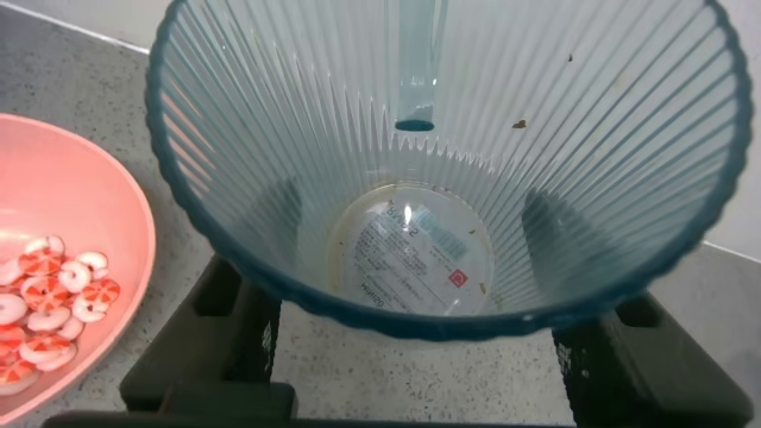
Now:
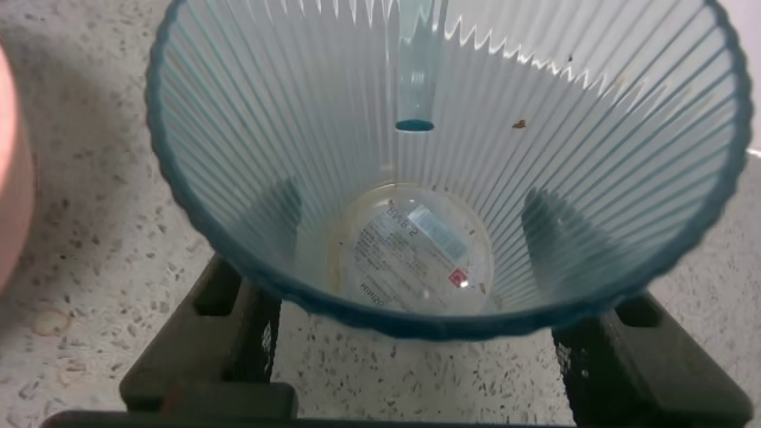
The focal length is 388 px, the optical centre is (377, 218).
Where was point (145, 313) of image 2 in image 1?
hidden
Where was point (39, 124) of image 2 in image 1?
hidden
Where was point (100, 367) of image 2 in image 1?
hidden
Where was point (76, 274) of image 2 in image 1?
[149, 315]
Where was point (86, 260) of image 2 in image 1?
[155, 307]
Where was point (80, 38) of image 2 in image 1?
[148, 161]
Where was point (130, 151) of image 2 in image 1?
[180, 236]
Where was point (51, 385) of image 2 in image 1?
hidden
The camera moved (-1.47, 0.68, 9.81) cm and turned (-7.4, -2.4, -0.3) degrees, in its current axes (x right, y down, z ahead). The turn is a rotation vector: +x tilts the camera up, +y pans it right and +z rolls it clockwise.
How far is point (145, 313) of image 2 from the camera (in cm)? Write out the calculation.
Match in image 1: hidden, so can't triangulate
Depth by eye ~ 14.5 cm
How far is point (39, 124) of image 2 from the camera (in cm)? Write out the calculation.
Match in image 1: hidden, so can't triangulate
Depth by eye ~ 15.8 cm
